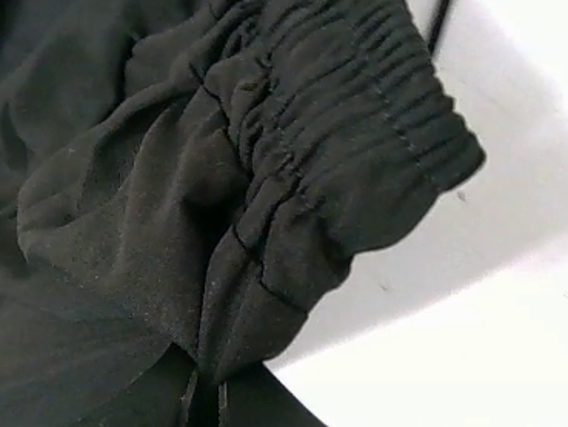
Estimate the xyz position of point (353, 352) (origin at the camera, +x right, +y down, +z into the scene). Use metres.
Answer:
(0.033, 0.066, 0.286)

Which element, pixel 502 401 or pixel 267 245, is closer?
pixel 267 245

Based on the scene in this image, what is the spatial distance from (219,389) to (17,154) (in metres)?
0.236

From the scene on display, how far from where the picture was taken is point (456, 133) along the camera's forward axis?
0.136 metres

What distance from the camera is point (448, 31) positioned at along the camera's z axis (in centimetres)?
23.0

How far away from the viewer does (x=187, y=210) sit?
0.163 meters

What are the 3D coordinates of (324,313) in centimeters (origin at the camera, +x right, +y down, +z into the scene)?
(1.9, 4.8, 28.7)

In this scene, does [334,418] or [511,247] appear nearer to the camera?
[511,247]

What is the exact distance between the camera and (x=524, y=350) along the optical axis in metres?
0.250

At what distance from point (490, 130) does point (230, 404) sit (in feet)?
0.589

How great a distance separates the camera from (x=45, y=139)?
0.266 m

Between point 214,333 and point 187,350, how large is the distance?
11 millimetres

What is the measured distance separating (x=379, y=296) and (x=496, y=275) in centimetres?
5.1

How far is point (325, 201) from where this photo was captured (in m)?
0.139

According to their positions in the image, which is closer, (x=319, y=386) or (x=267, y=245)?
(x=267, y=245)

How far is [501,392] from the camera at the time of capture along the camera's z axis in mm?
259

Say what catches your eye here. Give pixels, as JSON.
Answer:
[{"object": "elastic waistband", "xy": [351, 137]}]

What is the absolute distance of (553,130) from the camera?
22.3cm
